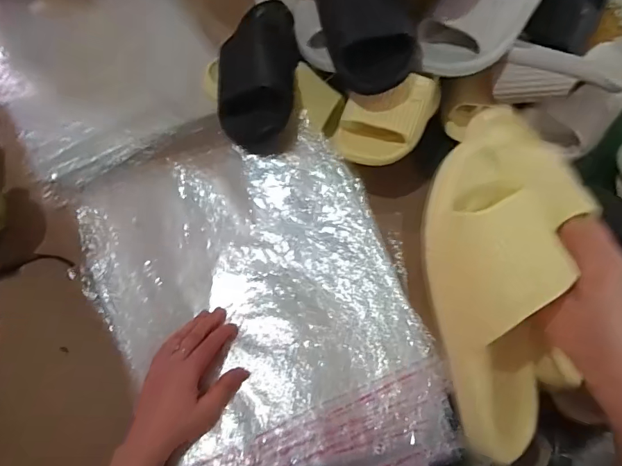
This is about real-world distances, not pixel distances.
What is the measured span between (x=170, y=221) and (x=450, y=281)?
14.68 inches

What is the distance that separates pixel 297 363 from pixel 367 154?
28.4cm

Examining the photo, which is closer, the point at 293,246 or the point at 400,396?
the point at 400,396

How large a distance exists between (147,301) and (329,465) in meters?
0.28

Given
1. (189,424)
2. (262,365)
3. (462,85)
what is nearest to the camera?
(189,424)

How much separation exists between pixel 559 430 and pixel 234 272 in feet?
1.77

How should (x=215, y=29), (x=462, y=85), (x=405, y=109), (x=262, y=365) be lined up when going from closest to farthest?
1. (x=262, y=365)
2. (x=405, y=109)
3. (x=462, y=85)
4. (x=215, y=29)

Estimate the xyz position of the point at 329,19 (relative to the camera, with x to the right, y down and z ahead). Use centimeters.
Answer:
(2.2, -25.3, 53.9)

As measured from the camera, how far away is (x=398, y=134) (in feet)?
1.81

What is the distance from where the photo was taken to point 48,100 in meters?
0.64

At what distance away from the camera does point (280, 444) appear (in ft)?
1.43

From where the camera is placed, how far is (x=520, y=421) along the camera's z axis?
0.33m

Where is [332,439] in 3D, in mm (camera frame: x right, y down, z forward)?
(24, 229, 438)

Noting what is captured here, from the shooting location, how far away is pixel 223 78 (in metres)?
0.58

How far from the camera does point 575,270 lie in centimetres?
29.4

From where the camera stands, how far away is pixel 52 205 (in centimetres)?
57.5

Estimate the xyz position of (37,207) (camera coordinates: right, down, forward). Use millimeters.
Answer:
(-365, -31, 566)

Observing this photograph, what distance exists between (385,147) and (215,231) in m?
0.25

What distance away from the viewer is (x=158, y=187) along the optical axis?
0.56 meters

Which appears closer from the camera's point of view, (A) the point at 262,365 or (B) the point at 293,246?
(A) the point at 262,365

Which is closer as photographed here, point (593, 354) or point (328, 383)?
point (593, 354)

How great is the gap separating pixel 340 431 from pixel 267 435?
0.08 metres

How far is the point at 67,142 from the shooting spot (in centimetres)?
62.0
